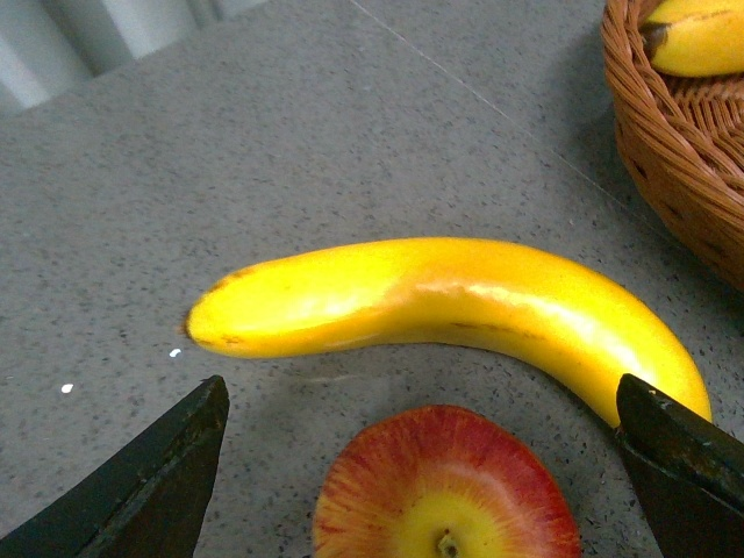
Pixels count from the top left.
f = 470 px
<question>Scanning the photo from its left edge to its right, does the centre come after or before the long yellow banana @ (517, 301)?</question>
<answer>Before</answer>
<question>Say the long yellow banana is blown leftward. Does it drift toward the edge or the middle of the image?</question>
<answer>The middle</answer>
